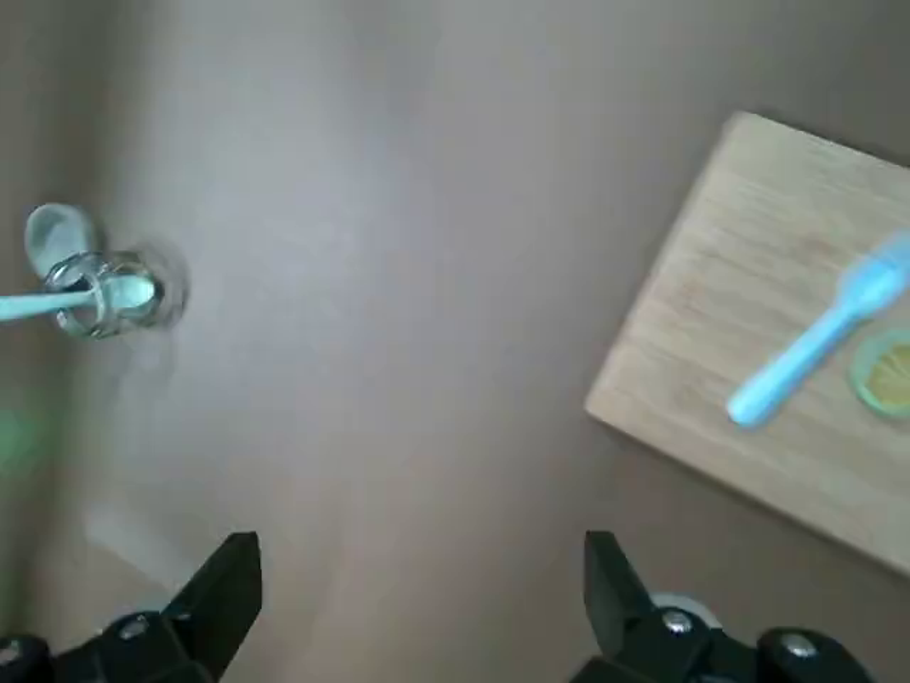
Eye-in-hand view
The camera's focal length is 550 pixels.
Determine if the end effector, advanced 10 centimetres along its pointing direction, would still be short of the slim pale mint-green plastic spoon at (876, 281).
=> Yes.
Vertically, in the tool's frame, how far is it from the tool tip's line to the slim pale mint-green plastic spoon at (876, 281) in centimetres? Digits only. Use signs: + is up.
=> +7.2
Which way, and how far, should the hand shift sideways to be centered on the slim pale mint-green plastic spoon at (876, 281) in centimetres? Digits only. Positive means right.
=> +27.7
